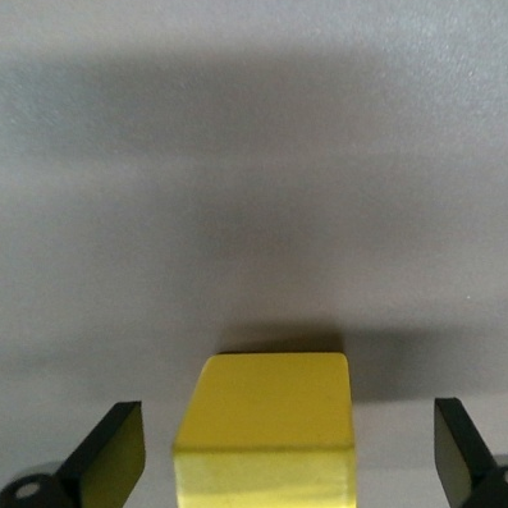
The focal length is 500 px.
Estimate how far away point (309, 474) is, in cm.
12.9
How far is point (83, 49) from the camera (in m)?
0.147
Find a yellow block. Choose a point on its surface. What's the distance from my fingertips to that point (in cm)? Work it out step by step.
Where the fingertips would meet: at (289, 408), depth ≈ 16.4 cm
Yellow block: at (268, 444), depth ≈ 13.1 cm
Ahead = object depth - fingertip depth = 13.1 - 16.4 = -3.3 cm
Right of the fingertips ≈ -0.3 cm
Down from the fingertips ≈ -0.2 cm
Total distance = √(ahead² + right² + down²) = √((-3.3)² + (-0.3)² + (-0.2)²) = 3.3 cm
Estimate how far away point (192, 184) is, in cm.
15.8
